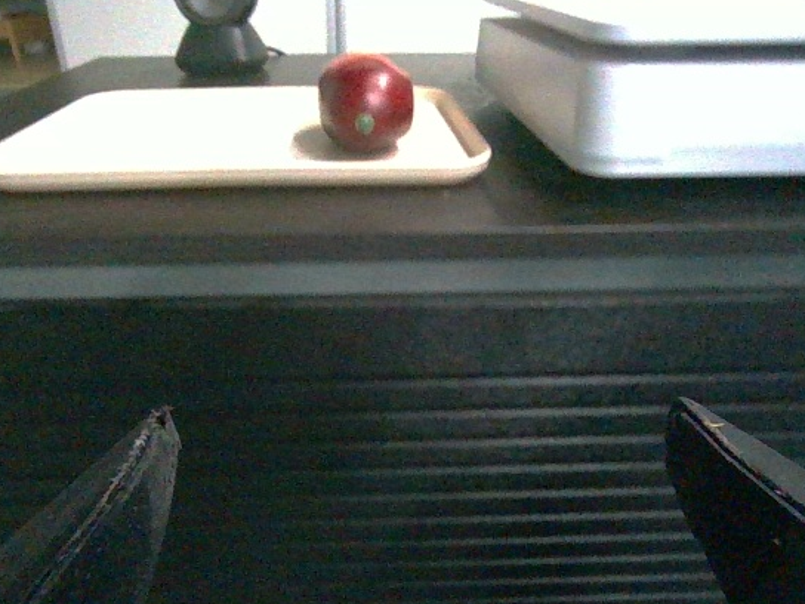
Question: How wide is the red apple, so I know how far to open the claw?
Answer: 5.9 cm

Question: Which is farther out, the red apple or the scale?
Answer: the red apple

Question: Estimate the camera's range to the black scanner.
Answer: 64.6 cm

